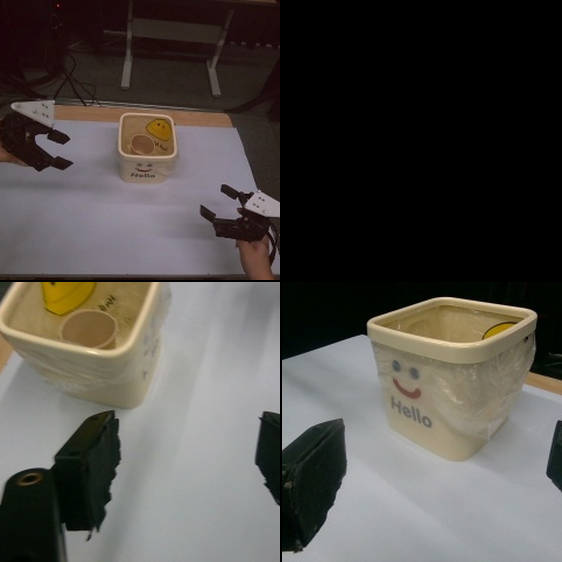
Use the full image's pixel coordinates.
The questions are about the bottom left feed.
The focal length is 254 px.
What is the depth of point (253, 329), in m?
0.437
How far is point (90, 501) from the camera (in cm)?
7.4
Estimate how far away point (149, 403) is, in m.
0.392
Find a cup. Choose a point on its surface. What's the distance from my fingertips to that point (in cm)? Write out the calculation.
Where the fingertips would meet: pixel (185, 439), depth: about 11.4 cm
Cup: pixel (90, 329), depth: about 36.3 cm
Forward = object depth - fingertip depth = 36.3 - 11.4 = 24.9 cm
Right of the fingertips: about -11.6 cm
Down from the fingertips: about -14.1 cm
Total distance = sqrt(forward^2 + right^2 + down^2) = sqrt(24.9^2 + (-11.6)^2 + (-14.1)^2) = 30.9 cm
